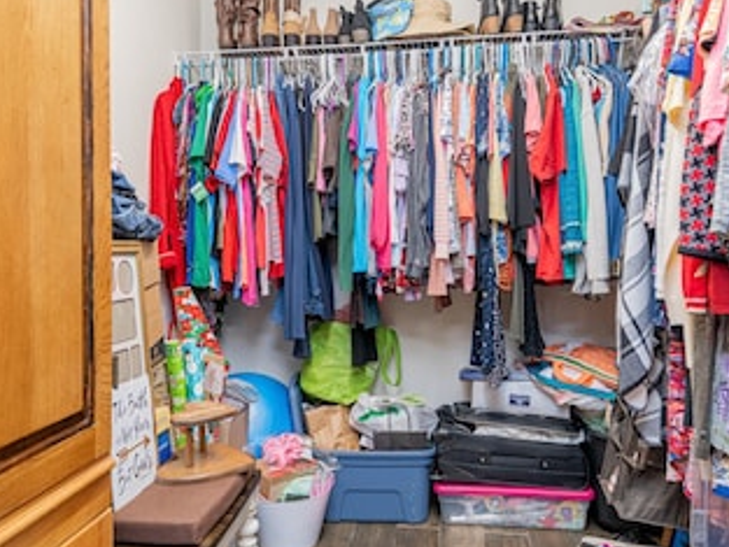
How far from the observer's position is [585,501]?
2365 millimetres

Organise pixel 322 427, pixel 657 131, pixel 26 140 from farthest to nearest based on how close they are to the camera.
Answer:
1. pixel 322 427
2. pixel 657 131
3. pixel 26 140

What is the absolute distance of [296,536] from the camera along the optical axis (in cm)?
222

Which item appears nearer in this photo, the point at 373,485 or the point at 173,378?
the point at 173,378

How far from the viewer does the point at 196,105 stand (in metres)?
2.34

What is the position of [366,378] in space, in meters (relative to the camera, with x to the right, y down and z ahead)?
(0.01, 0.45, 2.76)

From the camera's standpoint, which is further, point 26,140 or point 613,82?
point 613,82

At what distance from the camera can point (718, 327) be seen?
132 centimetres

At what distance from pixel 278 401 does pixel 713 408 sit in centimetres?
176

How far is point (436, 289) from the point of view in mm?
2290

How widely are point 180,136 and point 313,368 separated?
1.15m

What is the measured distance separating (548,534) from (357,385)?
0.93 metres

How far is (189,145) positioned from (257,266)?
55cm

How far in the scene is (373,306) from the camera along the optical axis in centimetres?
252

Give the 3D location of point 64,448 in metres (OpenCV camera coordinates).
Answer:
(-0.37, 0.21, 0.76)

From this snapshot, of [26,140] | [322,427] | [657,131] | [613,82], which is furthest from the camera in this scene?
[322,427]

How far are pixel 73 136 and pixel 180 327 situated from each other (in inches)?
52.4

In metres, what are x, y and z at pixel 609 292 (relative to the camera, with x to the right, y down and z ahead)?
(0.96, 0.06, 2.40)

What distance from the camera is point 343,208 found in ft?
7.57

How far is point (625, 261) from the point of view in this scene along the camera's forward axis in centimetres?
180

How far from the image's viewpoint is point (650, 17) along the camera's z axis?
190cm

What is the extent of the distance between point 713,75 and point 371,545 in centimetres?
191

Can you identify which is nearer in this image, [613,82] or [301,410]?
[613,82]
